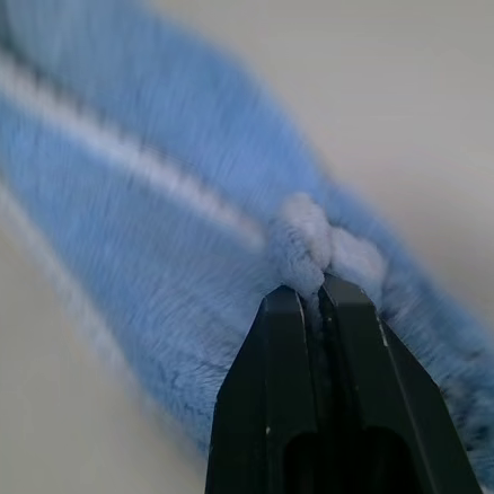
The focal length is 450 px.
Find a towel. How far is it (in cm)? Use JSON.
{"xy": [164, 192], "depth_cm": 11.0}
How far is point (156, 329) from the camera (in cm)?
9.9
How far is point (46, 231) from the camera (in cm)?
11.3
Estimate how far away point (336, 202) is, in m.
0.110
